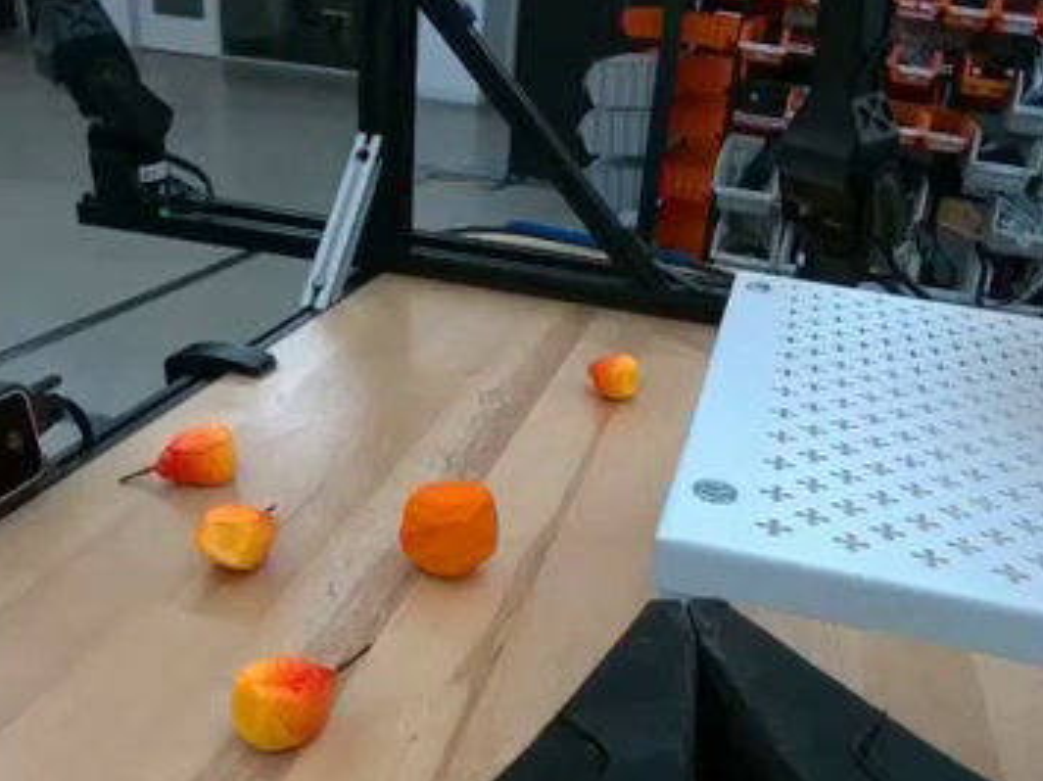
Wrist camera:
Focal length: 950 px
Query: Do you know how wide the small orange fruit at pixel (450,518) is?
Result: 4 centimeters
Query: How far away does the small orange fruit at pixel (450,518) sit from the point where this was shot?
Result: 39 centimeters
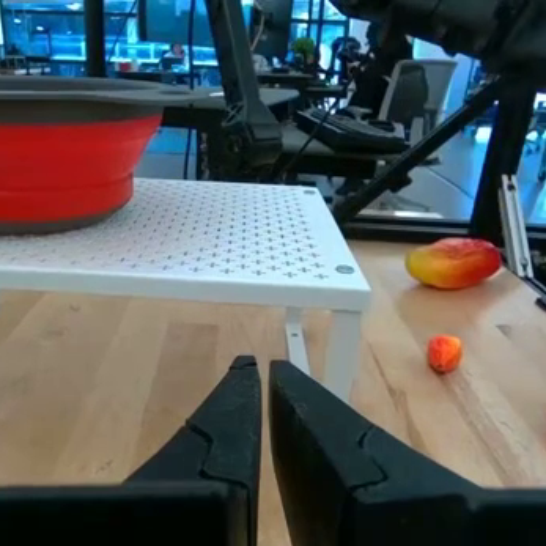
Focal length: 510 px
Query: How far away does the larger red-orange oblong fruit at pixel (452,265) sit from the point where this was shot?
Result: 57 centimeters
